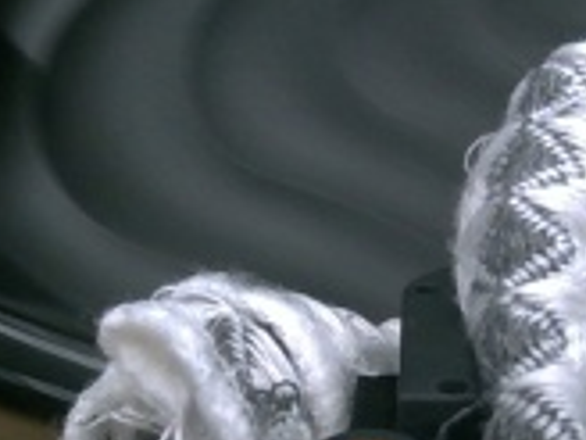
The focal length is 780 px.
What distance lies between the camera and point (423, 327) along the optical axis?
3.54 inches

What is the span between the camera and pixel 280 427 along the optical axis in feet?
0.31

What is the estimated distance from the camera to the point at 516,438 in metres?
0.07

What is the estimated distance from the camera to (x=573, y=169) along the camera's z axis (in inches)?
3.26

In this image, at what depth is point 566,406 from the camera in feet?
0.23
